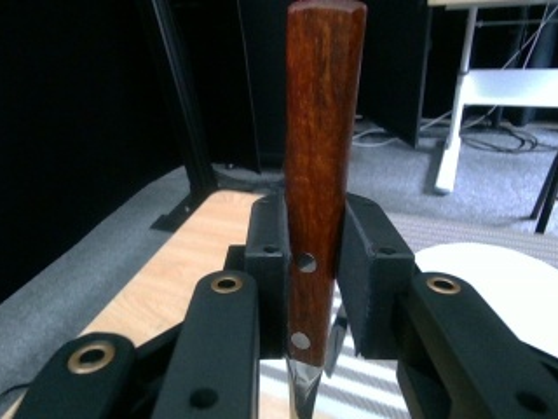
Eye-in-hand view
dist the point at column 161, row 142 to the reddish wooden handle at pixel column 323, row 131 (m)?
Answer: approx. 1.60 metres
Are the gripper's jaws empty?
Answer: No, they are holding something upright between them.
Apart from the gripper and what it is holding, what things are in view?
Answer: Tables, a white round plate, a striped cloth, cables and grey carpet.
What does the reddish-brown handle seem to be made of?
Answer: It seems to be made of wood, with metal rivets.
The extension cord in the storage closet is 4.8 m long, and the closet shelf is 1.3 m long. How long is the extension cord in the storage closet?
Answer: The extension cord is 4.8 m long.
